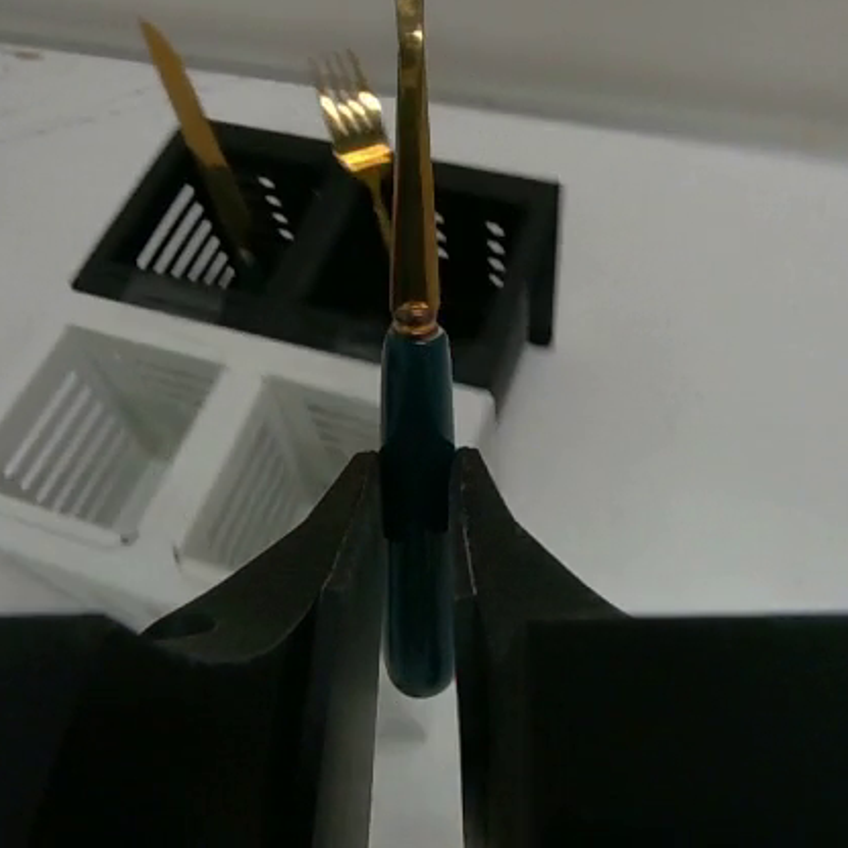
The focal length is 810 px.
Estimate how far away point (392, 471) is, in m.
0.135
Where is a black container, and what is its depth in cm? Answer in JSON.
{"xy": [157, 257], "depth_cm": 37.4}
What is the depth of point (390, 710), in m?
0.355
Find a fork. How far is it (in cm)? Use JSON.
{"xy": [349, 104], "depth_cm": 34.7}
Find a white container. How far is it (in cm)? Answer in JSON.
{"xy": [153, 445], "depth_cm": 40.5}
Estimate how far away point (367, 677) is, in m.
0.104
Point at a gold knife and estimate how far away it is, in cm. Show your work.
Location: (223, 186)
Opposite edges: (157, 29), (252, 264)
Size in the image = sqrt((252 - 157)**2 + (264 - 29)**2) = 253 px
True size ~ 11.2 cm
Depth = focal length * true size / size in the image = 810 * 11.2 / 253 = 35.9 cm
